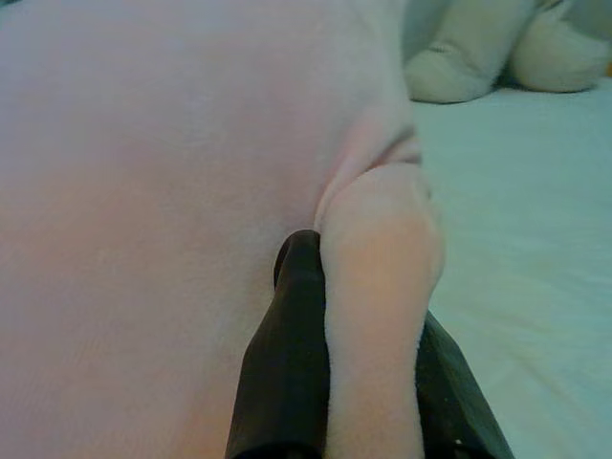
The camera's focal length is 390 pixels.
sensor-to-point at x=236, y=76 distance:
10.7 cm
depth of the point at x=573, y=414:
27.9 cm
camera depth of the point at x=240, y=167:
10.4 cm
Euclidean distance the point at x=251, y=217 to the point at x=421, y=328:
5.4 cm
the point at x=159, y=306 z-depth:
9.2 cm
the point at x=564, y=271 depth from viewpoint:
40.8 cm
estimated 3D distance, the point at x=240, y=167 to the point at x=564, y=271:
42.4 cm
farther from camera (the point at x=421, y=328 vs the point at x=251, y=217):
the point at x=251, y=217
